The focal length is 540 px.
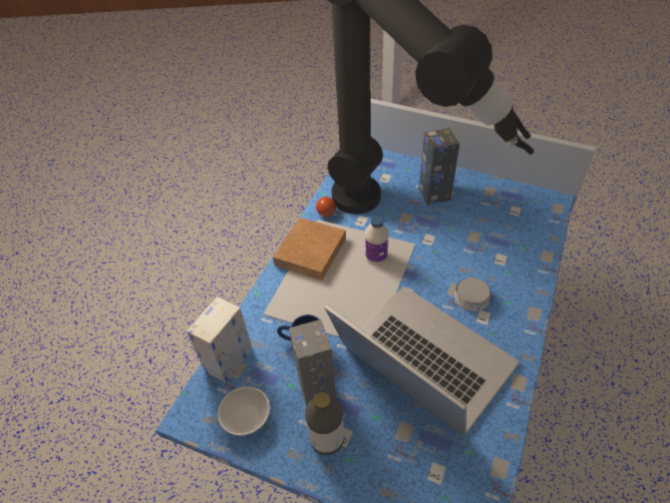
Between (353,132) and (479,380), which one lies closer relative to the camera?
(479,380)

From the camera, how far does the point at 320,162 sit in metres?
2.774

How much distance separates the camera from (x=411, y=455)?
1.063 m

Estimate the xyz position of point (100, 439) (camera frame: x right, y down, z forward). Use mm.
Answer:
(-786, 630, 1840)

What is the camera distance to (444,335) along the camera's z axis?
123.0 centimetres

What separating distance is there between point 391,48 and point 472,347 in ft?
6.208

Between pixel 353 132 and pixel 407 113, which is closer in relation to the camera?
pixel 353 132

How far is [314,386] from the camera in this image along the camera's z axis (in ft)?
3.492

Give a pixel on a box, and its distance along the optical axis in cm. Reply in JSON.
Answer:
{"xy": [220, 338], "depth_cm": 110.1}

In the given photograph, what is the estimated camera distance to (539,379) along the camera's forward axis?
6.231 feet

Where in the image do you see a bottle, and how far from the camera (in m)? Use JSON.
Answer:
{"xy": [325, 424], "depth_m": 0.982}

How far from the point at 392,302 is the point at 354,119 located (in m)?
0.461

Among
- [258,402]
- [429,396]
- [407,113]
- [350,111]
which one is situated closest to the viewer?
[429,396]

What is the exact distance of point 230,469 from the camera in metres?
1.748

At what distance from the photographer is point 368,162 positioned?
56.18 inches

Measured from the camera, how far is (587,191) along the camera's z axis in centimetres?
254.6

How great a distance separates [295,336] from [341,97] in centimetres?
60.8

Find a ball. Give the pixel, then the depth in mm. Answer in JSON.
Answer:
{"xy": [325, 207], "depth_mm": 1484}

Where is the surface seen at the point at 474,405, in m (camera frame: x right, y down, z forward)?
(0.292, 0.323, 1.113)

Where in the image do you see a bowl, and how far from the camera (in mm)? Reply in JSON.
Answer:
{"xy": [243, 410], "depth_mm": 1142}

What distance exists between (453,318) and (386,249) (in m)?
0.245
